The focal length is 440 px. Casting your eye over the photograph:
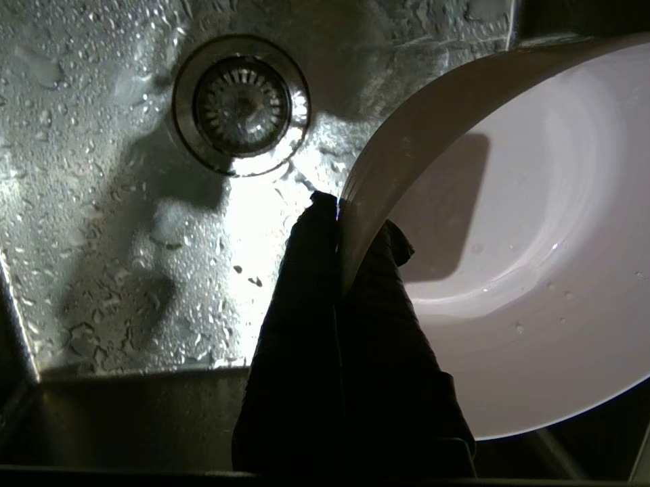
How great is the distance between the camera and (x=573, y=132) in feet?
0.51

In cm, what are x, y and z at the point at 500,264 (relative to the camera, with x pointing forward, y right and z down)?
(18.1, 6.9, 0.8)

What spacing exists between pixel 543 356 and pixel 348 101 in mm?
274

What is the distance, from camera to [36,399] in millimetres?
424

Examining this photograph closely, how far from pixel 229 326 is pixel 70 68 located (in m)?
0.28

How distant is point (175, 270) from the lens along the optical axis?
42.6 cm

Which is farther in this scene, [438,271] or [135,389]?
[135,389]

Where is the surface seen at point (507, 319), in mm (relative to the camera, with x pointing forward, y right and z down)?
(185, 74, 31)

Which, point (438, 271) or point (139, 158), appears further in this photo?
point (139, 158)

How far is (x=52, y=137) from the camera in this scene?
36.2cm

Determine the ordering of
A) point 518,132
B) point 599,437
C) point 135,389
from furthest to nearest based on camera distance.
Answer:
point 135,389, point 599,437, point 518,132

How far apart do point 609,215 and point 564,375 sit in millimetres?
63

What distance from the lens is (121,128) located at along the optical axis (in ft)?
1.20

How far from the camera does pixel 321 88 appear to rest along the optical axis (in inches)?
14.92

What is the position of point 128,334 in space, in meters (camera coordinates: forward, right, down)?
(0.444, -0.206, 0.095)

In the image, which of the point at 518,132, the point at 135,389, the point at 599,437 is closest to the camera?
the point at 518,132

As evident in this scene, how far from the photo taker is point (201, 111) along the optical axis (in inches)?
14.73

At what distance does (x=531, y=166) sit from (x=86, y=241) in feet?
1.26

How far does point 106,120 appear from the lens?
0.36 m

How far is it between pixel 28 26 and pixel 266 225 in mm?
250

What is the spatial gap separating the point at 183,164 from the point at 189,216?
0.161ft

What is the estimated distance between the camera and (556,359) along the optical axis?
179 millimetres
